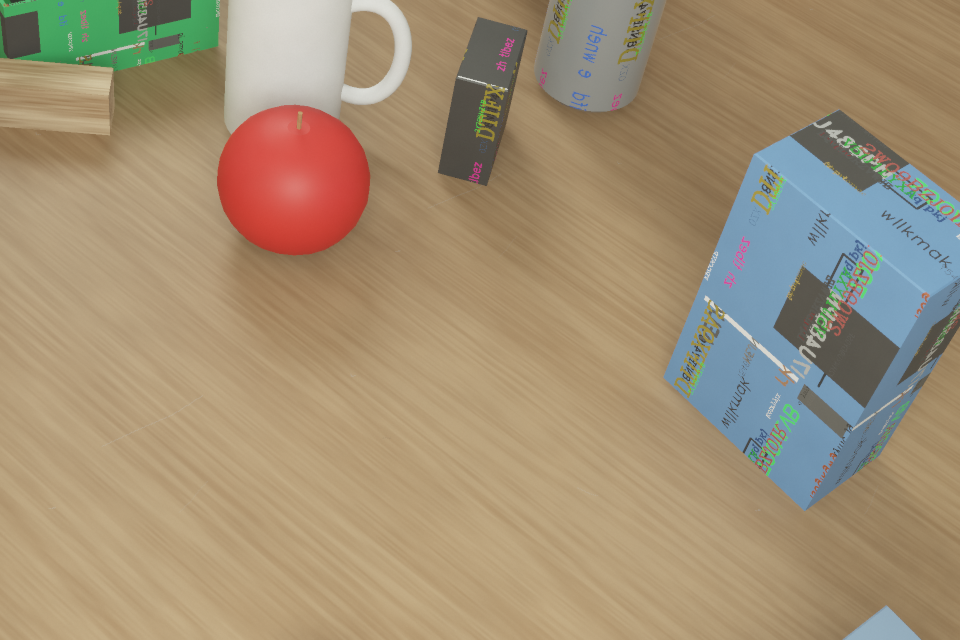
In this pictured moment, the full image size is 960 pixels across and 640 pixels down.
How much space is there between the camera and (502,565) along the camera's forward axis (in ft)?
2.279

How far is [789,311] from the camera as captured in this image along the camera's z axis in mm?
693

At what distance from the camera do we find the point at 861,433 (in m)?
0.712

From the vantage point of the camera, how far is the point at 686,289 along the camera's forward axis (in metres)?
0.838

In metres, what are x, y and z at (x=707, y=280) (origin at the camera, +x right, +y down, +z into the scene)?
(0.114, -0.020, 0.729)

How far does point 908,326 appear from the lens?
639mm

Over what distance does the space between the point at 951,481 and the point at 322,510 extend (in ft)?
1.102

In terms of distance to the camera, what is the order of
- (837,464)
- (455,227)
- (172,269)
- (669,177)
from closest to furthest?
(837,464)
(172,269)
(455,227)
(669,177)

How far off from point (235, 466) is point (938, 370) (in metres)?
0.401

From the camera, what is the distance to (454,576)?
2.252ft

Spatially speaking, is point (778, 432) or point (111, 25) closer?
point (778, 432)

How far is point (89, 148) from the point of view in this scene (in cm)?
83.5

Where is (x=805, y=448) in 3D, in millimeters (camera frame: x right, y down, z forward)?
(162, 64, 724)

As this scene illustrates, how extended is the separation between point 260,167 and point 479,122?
0.144 meters

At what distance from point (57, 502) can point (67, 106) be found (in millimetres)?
257

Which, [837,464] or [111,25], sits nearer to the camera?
[837,464]

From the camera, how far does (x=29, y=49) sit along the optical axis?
83.6 centimetres

